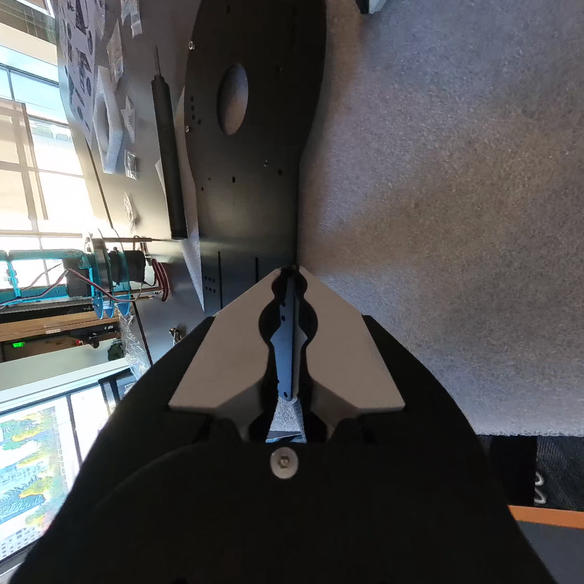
Q: distance between the motor located at (104, 278) and the grey foam sheet located at (442, 221)?
34.6 cm
Q: distance between point (5, 488) and point (292, 240)?
365.9 cm
Q: distance between point (492, 74) and the long black plate located at (249, 196)?
13.2 cm
Q: distance between point (242, 16) and point (136, 351)?
53.5 cm
